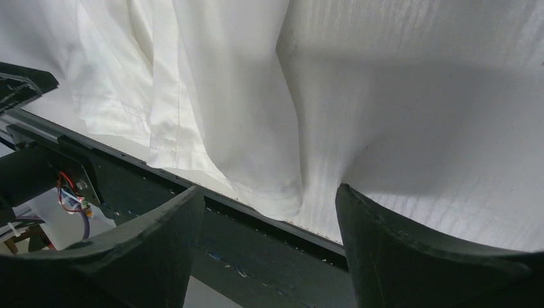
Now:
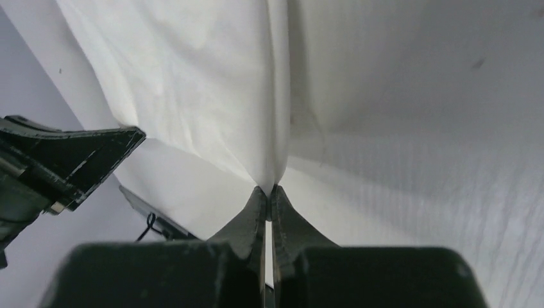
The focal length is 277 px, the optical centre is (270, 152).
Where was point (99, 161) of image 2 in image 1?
moved
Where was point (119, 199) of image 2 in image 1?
out of view
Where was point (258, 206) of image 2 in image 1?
on the gripper
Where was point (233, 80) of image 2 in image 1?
out of view
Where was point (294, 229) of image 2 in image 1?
on the gripper
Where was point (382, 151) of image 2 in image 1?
out of view
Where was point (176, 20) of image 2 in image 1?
out of view
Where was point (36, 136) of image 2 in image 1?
out of view
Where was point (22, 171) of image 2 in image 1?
out of view
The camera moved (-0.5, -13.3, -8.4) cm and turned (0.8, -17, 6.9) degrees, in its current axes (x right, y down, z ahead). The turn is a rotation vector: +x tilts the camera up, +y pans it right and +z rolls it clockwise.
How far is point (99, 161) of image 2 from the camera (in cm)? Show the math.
In image 1: it moved, so can't triangulate
Estimated depth ≈ 27.2 cm
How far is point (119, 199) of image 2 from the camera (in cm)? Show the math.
In image 1: out of view, so can't triangulate
Estimated depth ≈ 75.7 cm
